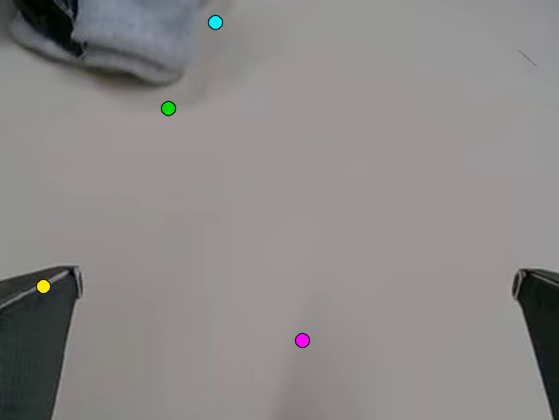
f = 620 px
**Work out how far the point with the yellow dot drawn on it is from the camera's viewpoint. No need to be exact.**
86 millimeters

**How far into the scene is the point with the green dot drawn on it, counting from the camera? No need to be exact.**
271 millimeters

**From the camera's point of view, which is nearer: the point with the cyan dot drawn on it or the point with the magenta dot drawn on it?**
The point with the magenta dot drawn on it

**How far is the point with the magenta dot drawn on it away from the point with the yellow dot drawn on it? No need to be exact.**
106 millimeters

